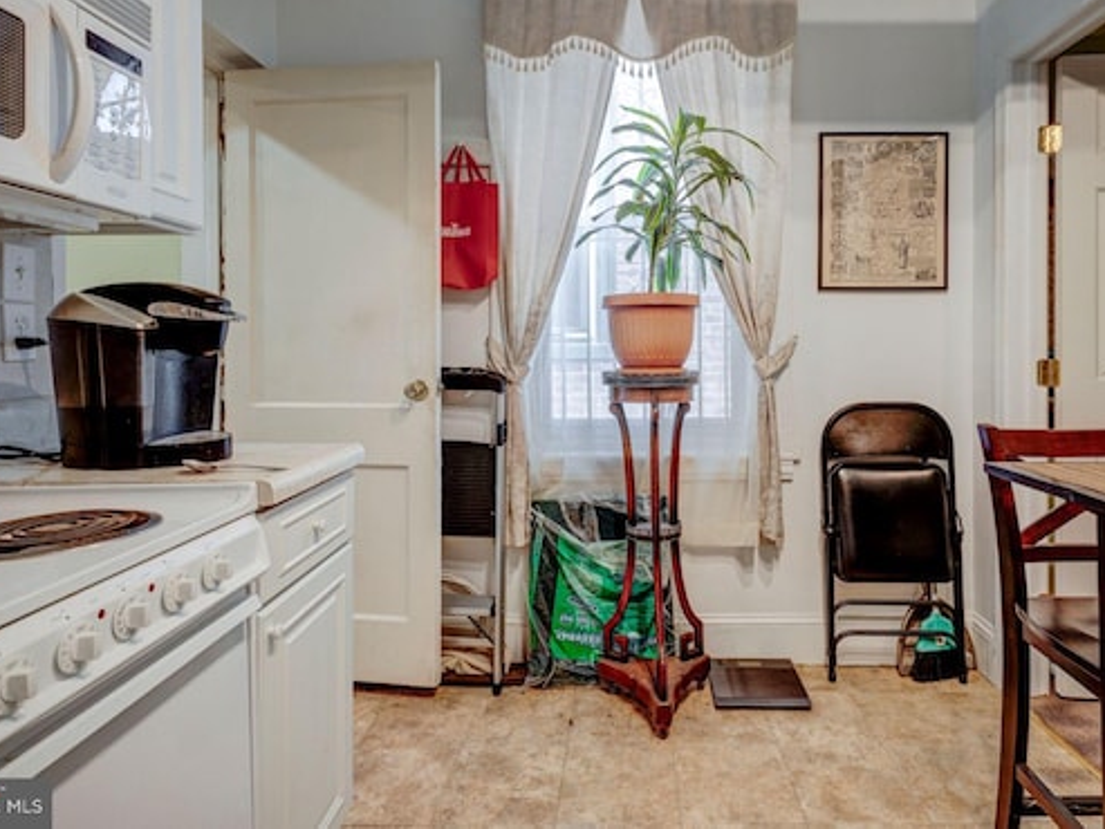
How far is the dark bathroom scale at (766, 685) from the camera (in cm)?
244.9
